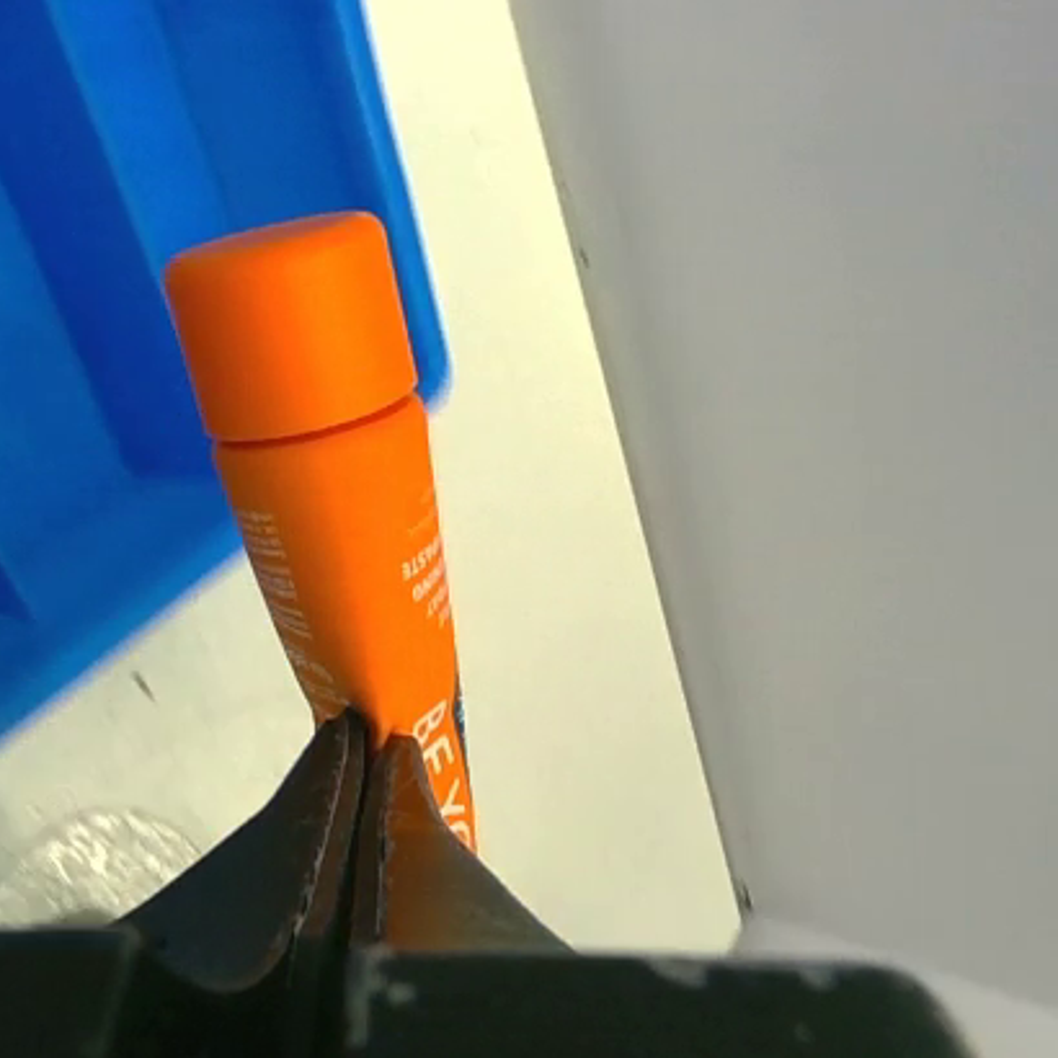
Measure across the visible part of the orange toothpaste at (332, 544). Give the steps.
Physical size ~ 2.5 cm
Edge pixels: (251, 563), (437, 520)
Size in the image = sqrt((437 - 251)**2 + (563 - 520)**2) = 191 px
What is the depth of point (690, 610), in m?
0.78
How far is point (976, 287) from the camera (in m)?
0.50
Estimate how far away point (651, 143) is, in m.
0.54
